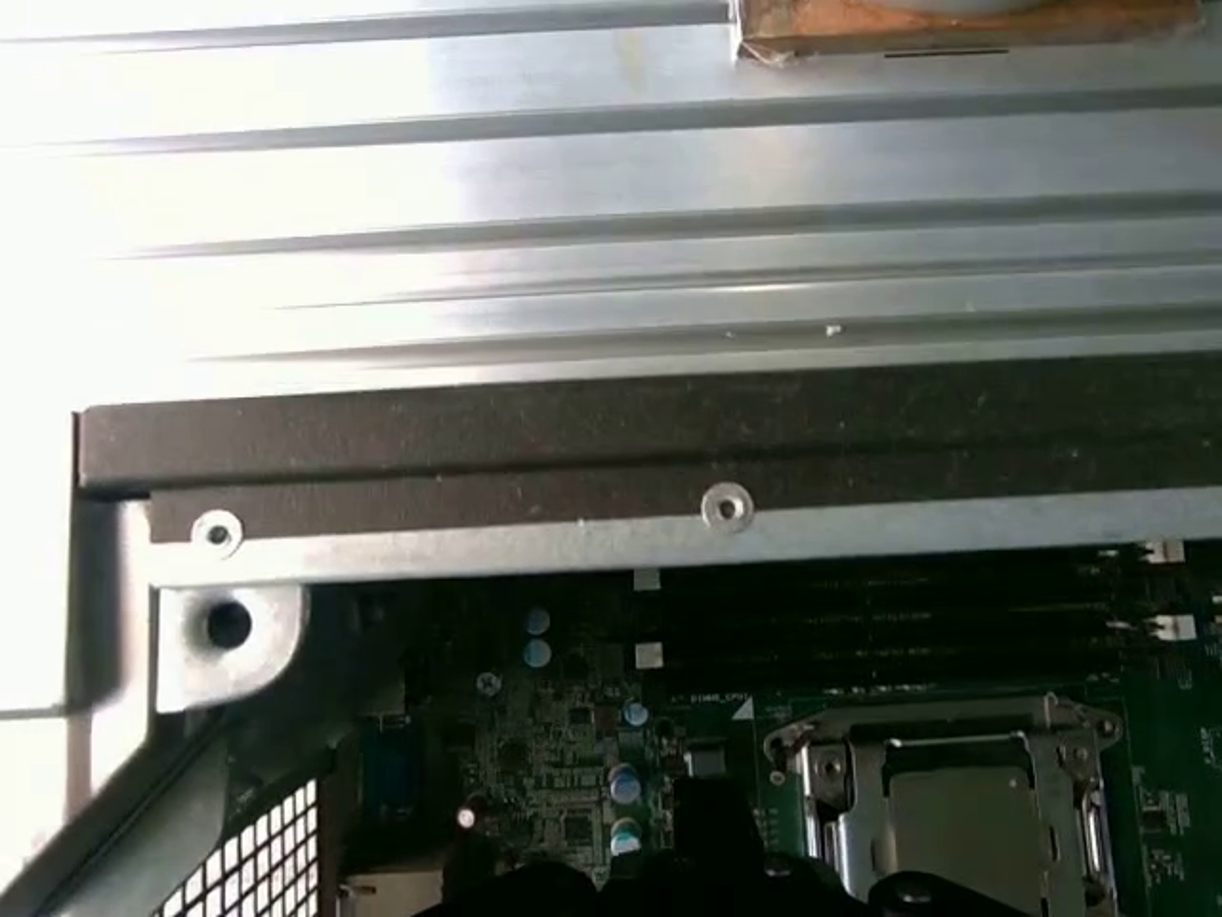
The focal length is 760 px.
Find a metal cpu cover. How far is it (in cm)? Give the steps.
Location: (978, 793)
Endpoints: (805, 800), (1105, 807)
Span in the image = sqrt((1105 - 805)^2 + (807 - 800)^2) = 300 px
Physical span: about 8.3 cm
Distance from the camera = focal length * physical span / span in the image = 760 * 8.3 / 300 = 21.0 cm
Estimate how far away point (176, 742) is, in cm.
8.2
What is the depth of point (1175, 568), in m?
0.204
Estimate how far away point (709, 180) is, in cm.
26.2
